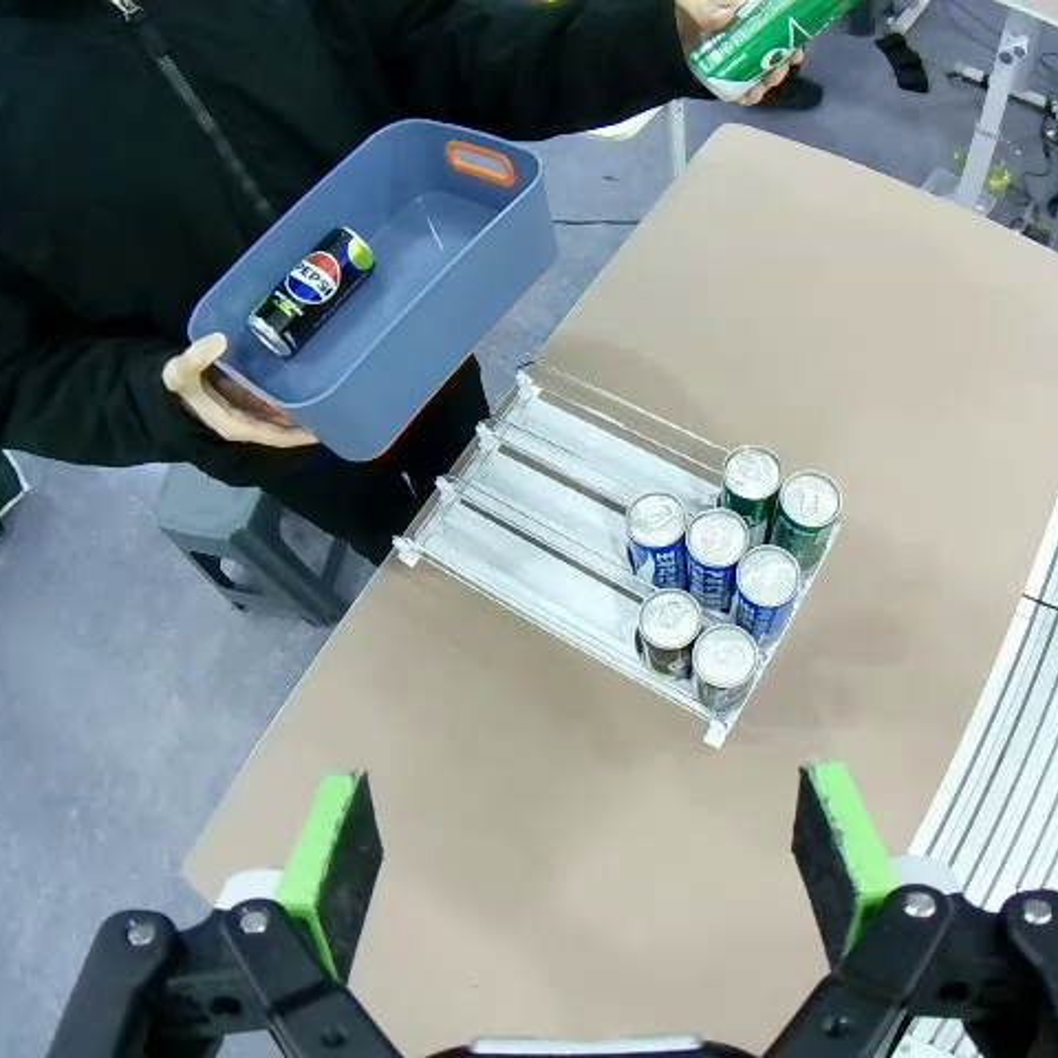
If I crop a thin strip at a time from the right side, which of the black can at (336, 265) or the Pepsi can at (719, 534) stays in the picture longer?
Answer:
the black can
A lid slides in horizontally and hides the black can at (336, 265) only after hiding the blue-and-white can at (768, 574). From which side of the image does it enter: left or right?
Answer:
right
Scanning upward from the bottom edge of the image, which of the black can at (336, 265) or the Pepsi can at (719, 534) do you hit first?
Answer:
the Pepsi can
